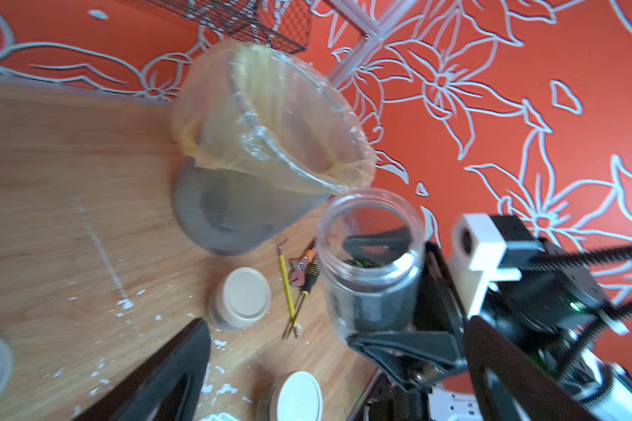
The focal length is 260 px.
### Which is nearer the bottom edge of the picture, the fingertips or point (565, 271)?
the fingertips

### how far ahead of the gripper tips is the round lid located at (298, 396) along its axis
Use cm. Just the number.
14.2

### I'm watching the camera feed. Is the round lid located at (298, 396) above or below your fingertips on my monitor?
below

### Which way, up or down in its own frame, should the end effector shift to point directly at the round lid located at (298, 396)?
down

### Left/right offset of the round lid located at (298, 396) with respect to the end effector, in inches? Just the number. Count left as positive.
+2.1

